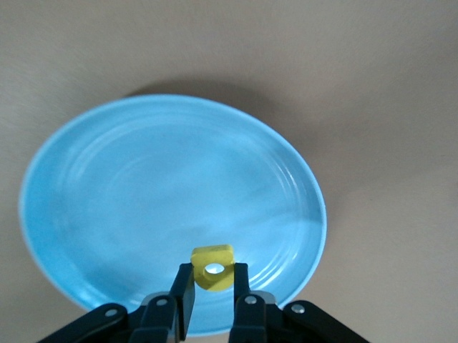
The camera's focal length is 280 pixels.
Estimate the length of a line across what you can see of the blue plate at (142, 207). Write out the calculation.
Actual span ≈ 18.6 cm
Opposite edges: (18, 206), (322, 198)
Span in pixels = √((322 - 18)² + (206 - 198)²) = 304 px
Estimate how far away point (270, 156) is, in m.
0.17
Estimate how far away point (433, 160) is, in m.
0.19
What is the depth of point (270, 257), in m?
0.21
